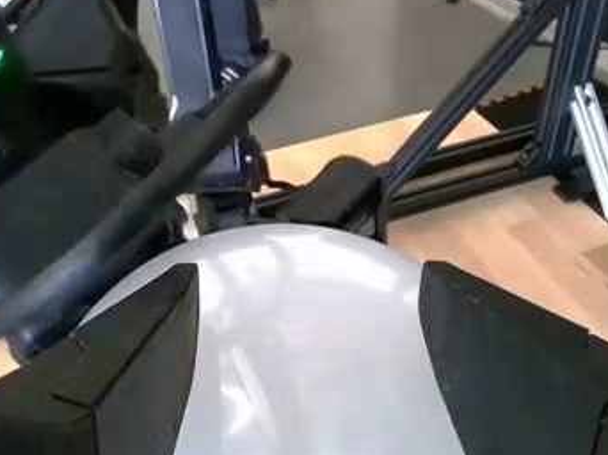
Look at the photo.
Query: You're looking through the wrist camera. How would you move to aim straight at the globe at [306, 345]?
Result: left by 2 mm, down by 14 mm
